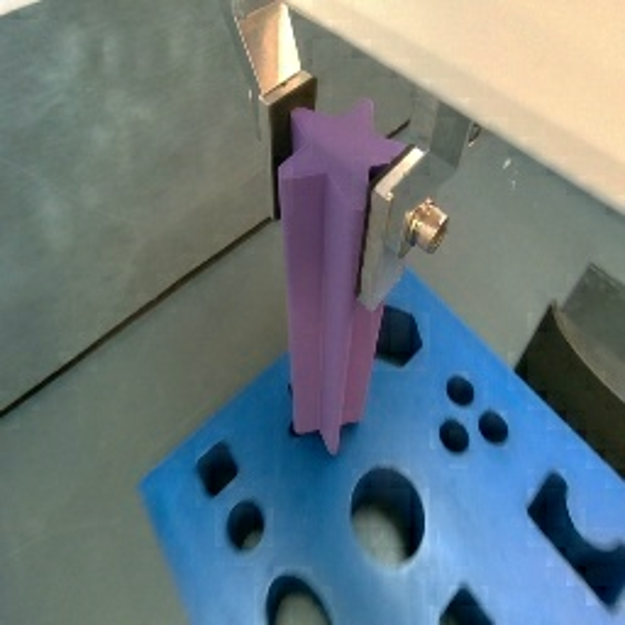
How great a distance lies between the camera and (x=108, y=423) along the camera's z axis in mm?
309

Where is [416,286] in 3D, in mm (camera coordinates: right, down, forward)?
(87, -17, 298)

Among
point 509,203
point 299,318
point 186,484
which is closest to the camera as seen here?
point 299,318

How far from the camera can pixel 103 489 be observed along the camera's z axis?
28.4 centimetres

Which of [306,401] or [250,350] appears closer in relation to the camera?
[306,401]

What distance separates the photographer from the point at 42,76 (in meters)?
0.313

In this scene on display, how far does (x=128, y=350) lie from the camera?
0.342 m

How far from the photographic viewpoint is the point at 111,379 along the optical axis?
32.8cm

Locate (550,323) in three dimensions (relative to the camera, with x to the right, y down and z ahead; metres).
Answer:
(0.170, 0.004, 0.262)

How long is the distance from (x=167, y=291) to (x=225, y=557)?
0.218 m

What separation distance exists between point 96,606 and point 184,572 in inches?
3.46

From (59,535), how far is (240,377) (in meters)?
0.153

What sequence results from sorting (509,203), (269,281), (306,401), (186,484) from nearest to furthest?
(306,401)
(186,484)
(269,281)
(509,203)

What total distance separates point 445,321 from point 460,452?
72mm

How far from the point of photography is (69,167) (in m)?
0.324

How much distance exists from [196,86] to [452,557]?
362mm

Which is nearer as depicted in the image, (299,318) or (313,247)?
(313,247)

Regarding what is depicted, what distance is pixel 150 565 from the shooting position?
0.845 ft

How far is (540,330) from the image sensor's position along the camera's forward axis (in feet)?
0.890

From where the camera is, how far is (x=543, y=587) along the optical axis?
198 mm

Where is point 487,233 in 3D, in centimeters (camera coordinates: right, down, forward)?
(18.8, -6.4, 39.2)

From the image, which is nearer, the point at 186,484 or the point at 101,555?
the point at 186,484

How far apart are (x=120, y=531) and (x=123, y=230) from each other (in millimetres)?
192
